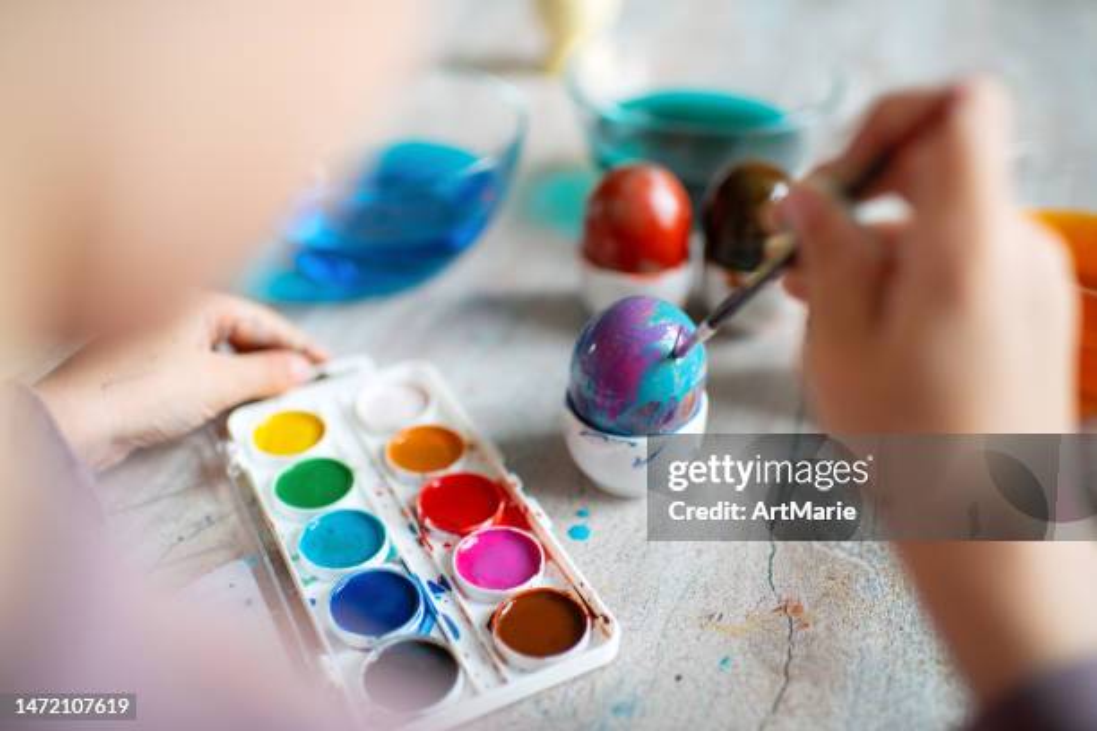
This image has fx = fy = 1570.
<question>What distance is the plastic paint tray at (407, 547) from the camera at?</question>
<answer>About 522 millimeters.</answer>
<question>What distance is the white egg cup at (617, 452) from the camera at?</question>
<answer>About 534 millimeters.</answer>
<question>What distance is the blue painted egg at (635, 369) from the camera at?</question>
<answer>About 520 millimeters.</answer>
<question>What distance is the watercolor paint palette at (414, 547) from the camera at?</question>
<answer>About 522 millimeters.</answer>
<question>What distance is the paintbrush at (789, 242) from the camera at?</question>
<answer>About 463 millimeters.</answer>
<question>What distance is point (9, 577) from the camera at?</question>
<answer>About 426 millimeters.</answer>
